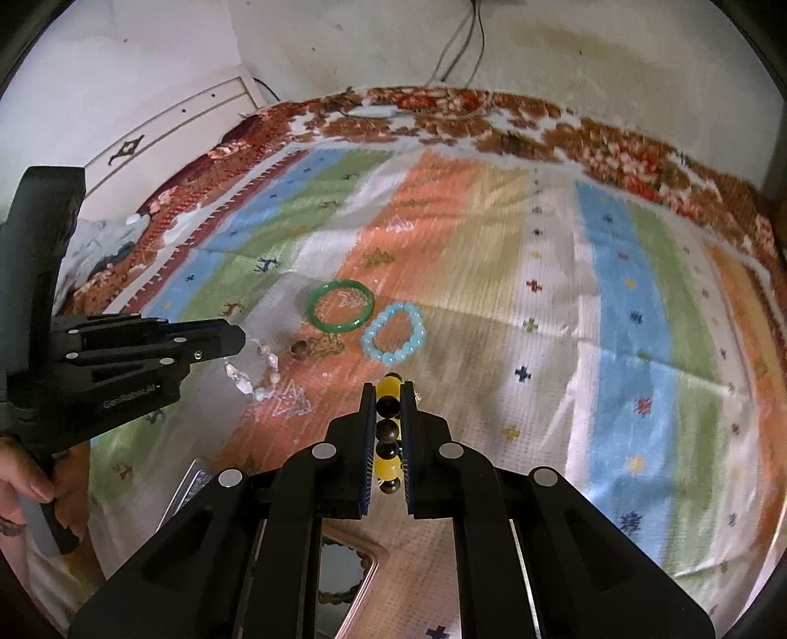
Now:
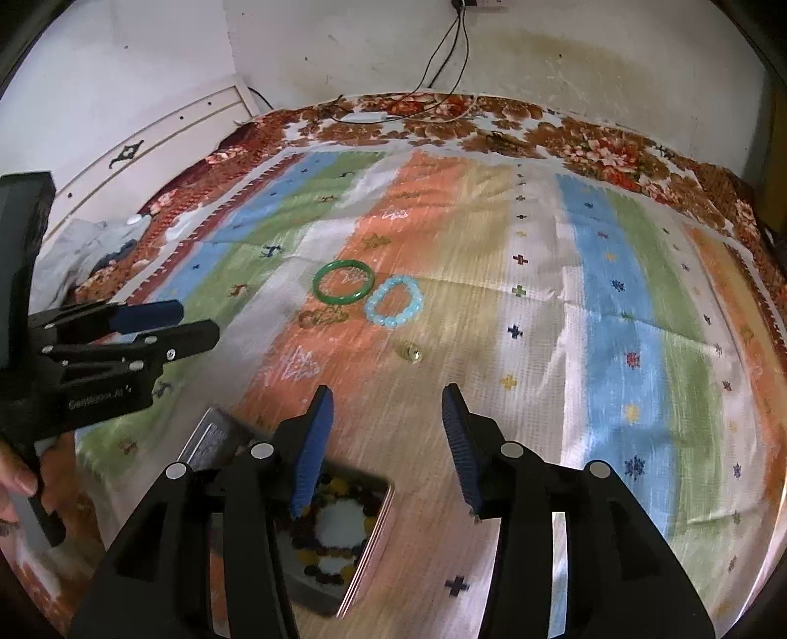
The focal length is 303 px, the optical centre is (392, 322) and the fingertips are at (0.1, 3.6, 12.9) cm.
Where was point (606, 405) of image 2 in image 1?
[610, 458]
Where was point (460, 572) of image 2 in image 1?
[442, 622]
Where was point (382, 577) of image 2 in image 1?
[363, 629]
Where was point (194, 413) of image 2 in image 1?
[185, 448]
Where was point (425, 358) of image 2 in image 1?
[423, 402]
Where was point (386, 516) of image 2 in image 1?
[373, 575]
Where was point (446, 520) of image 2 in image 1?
[432, 577]
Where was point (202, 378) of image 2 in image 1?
[193, 410]
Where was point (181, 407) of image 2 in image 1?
[173, 441]
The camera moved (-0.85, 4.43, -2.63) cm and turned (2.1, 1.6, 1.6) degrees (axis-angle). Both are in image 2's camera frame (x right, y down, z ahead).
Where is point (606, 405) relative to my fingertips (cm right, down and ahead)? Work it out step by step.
Match in image 1: (610, 458)
Lens distortion: too large to triangulate
Depth by eye ≈ 22.2 cm
Right of the camera ≈ 19.9 cm
Down from the camera ≈ 7.8 cm
Offset = (right, down, depth) - fingertips = (19.9, 7.8, 22.2) - (0.1, 3.6, 12.9) = (19.8, 4.2, 9.3) cm
Is that point where the fingertips would close? no
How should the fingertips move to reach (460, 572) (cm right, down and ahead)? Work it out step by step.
Match in image 1: (442, 622)
Lens distortion: too large to triangulate
Depth by eye ≈ 14.7 cm
Right of the camera ≈ 4.6 cm
Down from the camera ≈ 16.7 cm
Offset = (right, down, depth) - fingertips = (4.6, 16.7, 14.7) - (0.1, 3.6, 12.9) = (4.5, 13.1, 1.8) cm
Is that point where the fingertips would close? no
